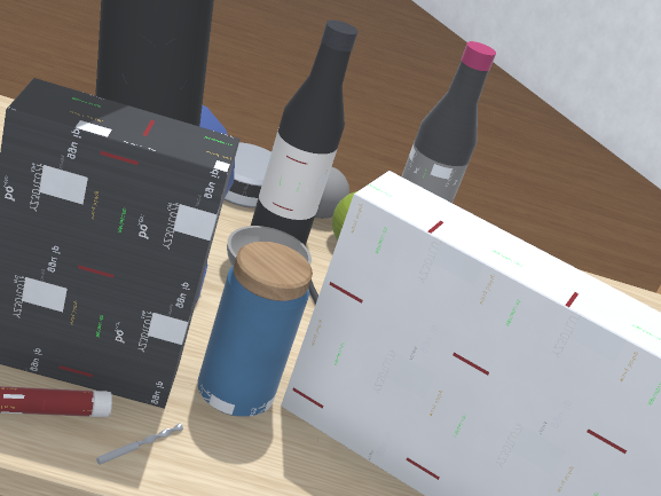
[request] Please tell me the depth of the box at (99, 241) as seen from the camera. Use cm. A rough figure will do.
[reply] 71
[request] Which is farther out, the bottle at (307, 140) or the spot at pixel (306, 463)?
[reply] bottle at (307, 140)
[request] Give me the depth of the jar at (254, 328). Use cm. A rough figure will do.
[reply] 74
